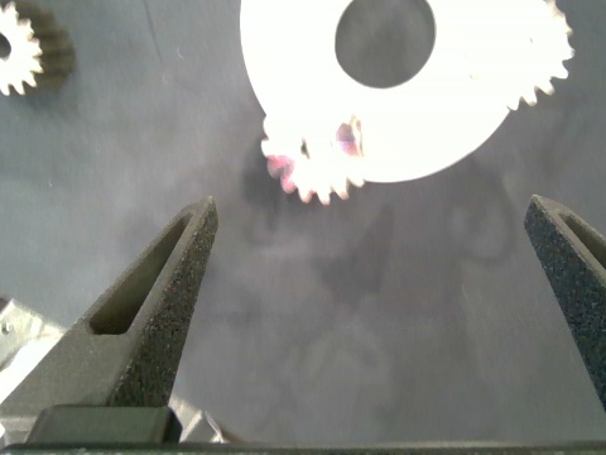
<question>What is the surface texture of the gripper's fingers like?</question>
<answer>Rough and speckled</answer>
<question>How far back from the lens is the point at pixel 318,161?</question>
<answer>About 190 mm.</answer>
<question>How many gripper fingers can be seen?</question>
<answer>Two</answer>
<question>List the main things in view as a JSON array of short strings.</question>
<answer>["white disc with a round hole and toothed sections", "small toothed gear", "two gripper fingers", "dark grey surface", "shiny pale object at the lower left"]</answer>
